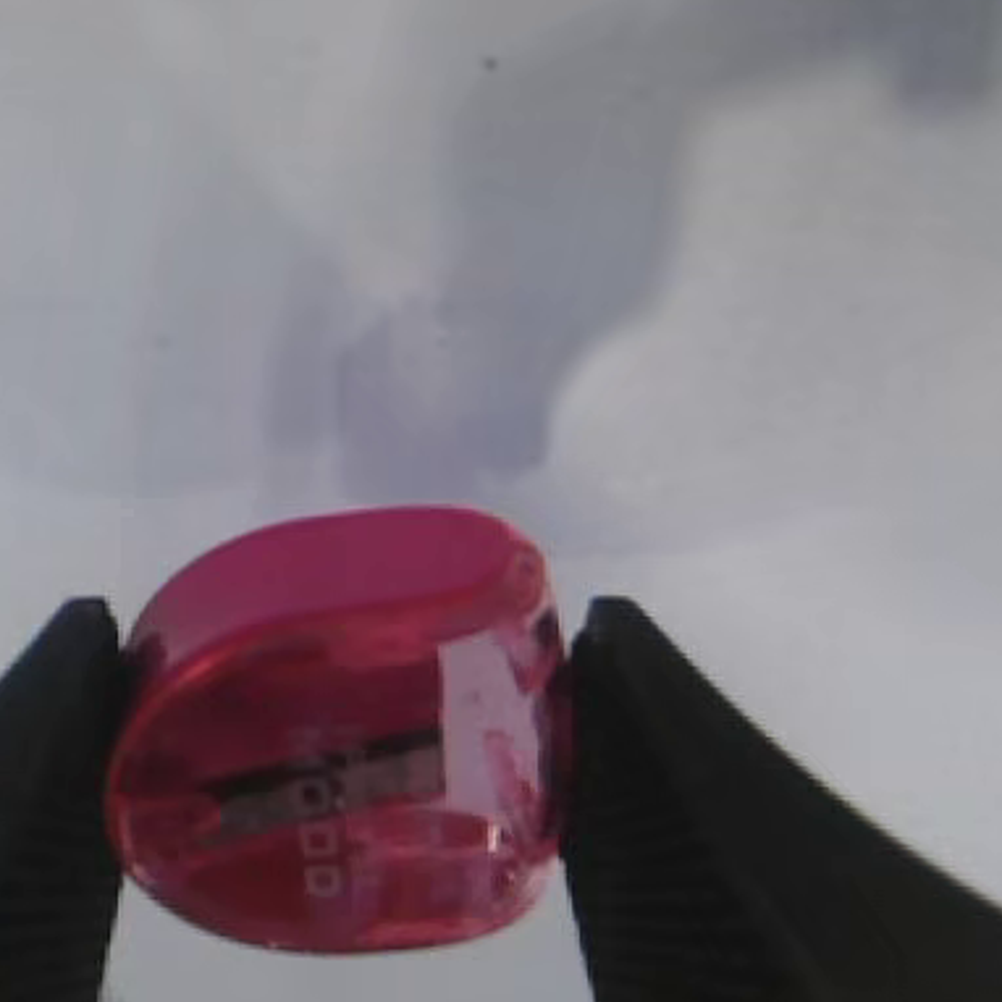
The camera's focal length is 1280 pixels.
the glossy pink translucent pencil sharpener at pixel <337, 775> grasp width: 4 centimeters
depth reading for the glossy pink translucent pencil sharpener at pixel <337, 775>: 11 centimeters
